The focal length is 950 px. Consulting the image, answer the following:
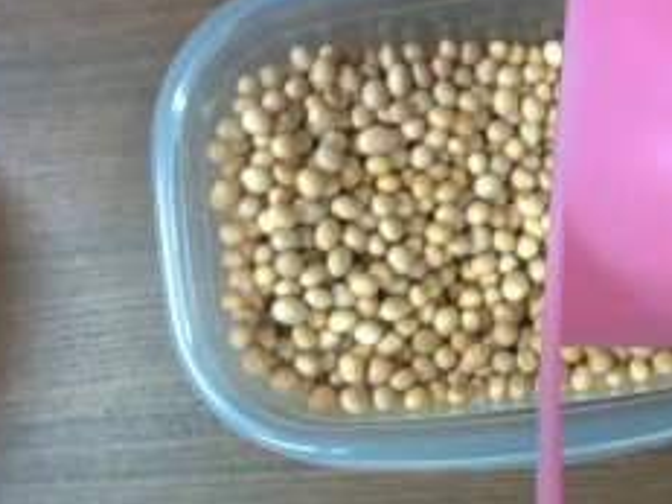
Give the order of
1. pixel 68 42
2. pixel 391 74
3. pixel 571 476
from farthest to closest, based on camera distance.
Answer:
pixel 68 42, pixel 571 476, pixel 391 74

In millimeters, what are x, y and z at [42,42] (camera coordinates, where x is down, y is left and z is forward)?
(-66, 91, 341)

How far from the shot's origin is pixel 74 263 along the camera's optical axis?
1.080 feet

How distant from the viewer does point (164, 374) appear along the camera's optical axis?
12.43 inches

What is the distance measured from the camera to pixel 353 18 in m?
0.242

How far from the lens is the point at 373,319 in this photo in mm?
245

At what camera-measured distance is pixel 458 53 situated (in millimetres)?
250

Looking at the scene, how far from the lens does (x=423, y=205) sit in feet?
0.815

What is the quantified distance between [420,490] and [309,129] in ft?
0.371

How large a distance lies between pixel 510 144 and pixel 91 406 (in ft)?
0.533

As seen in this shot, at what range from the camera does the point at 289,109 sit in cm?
25.2

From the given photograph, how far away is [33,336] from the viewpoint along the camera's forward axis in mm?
331

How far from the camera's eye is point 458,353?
245mm

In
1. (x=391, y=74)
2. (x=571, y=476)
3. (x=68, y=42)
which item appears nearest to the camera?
(x=391, y=74)

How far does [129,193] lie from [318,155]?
0.331 feet

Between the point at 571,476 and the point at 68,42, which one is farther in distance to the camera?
the point at 68,42

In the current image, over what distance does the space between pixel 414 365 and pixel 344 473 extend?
2.60 inches

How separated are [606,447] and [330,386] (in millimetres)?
73

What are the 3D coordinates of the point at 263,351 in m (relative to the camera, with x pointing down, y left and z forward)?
(0.025, 0.017, 0.240)

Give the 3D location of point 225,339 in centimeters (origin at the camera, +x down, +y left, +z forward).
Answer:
(2.2, 2.5, 23.8)

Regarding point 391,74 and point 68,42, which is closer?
point 391,74
